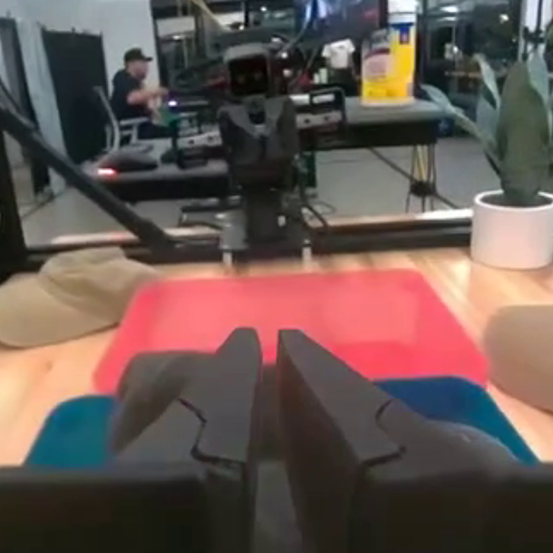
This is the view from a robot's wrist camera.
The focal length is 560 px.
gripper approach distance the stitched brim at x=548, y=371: 26 cm
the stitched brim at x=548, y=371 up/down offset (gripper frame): down: 17 cm
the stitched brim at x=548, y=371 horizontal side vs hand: right
